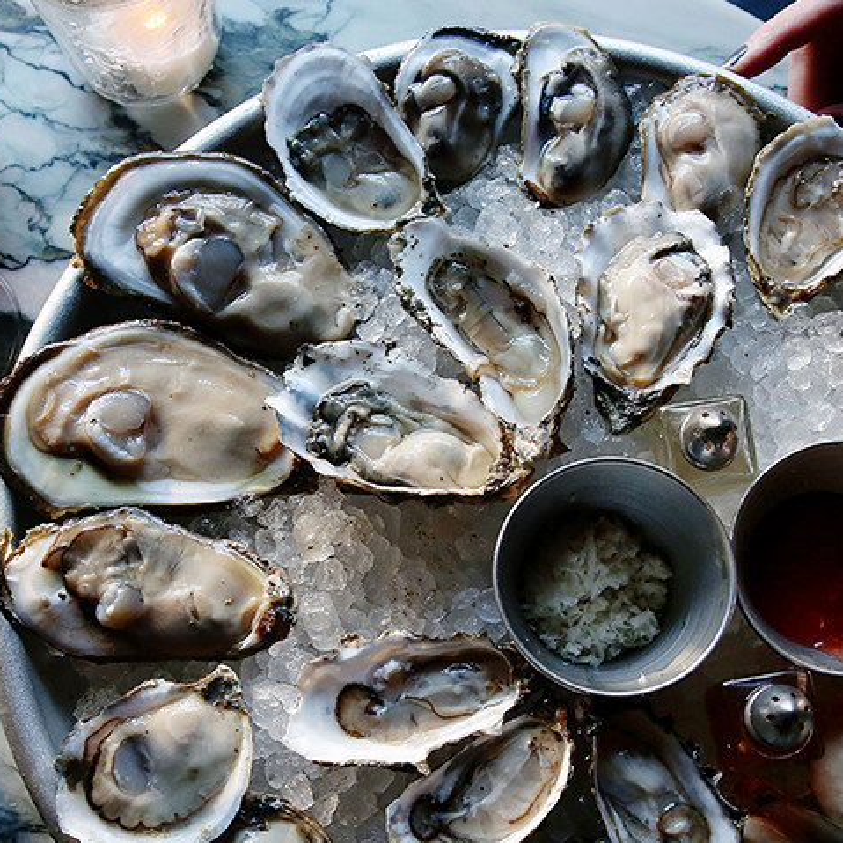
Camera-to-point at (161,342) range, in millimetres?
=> 400 millimeters.
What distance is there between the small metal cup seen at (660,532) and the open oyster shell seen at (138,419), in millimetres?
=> 153 millimeters.
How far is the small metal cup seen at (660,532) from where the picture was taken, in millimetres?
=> 374 millimeters.
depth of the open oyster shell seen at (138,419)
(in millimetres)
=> 389 millimeters.
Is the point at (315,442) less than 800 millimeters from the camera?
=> Yes.
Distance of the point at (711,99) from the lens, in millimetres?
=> 415 millimeters.
